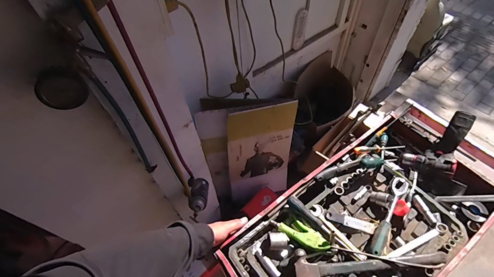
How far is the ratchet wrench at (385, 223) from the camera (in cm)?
71.0
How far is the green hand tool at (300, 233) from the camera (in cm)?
68.0
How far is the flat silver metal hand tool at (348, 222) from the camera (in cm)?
70.8
